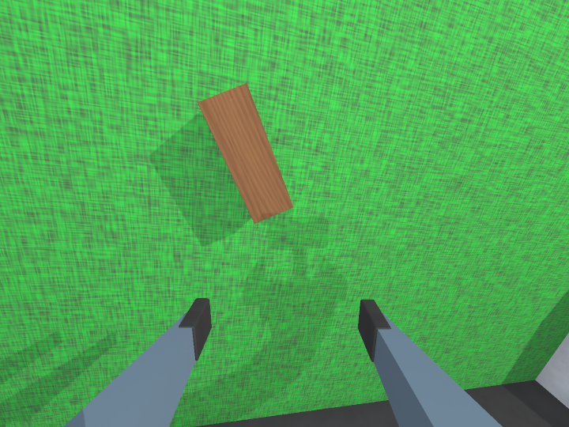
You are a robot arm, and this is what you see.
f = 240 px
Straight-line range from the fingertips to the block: 163 millimeters.
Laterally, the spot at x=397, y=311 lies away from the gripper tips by 215 millimeters right.
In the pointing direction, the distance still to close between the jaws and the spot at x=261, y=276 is 239 millimeters.
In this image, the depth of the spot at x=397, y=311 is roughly 458 millimeters.
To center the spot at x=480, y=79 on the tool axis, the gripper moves 265 millimeters right and 167 millimeters up.
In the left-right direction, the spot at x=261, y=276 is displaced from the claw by 37 millimeters left.
